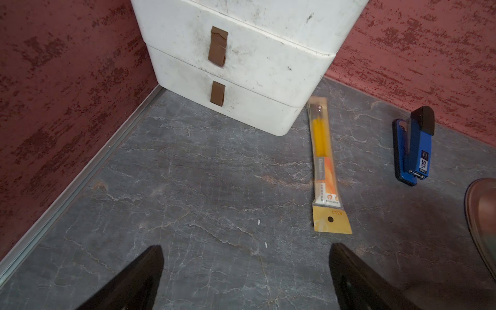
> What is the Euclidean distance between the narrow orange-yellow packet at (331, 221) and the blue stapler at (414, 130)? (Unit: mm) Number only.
256
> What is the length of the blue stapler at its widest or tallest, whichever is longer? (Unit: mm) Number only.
140
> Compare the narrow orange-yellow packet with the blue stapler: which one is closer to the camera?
narrow orange-yellow packet
